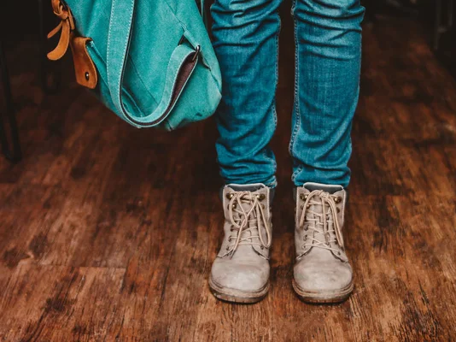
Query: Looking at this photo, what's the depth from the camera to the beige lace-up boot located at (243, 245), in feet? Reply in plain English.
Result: The camera sees the beige lace-up boot located at (243, 245) at a depth of 6.0 ft.
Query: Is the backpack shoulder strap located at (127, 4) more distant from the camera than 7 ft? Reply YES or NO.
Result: NO.
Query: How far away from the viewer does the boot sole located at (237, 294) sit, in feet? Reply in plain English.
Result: The boot sole located at (237, 294) lies at roughly 5.7 ft from the camera.
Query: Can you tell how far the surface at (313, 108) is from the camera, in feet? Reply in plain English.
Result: The distance from the camera to the surface at (313, 108) is 5.9 ft.
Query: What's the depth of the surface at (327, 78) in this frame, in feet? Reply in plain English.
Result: The photo places the surface at (327, 78) at a depth of 5.8 ft.
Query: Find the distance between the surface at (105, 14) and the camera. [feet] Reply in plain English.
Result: The surface at (105, 14) has a depth from the camera of 5.6 ft.
